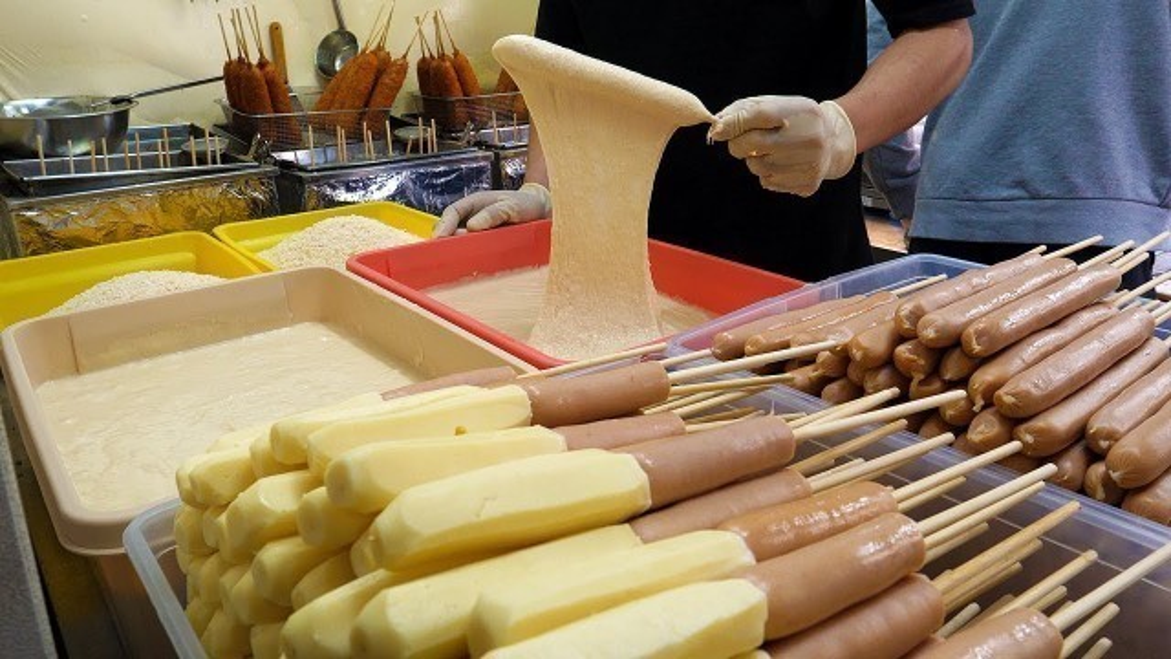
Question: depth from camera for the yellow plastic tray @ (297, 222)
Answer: 58.3 inches

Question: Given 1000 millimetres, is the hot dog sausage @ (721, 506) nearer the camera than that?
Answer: Yes

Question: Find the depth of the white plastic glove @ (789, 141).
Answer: 42.2 inches

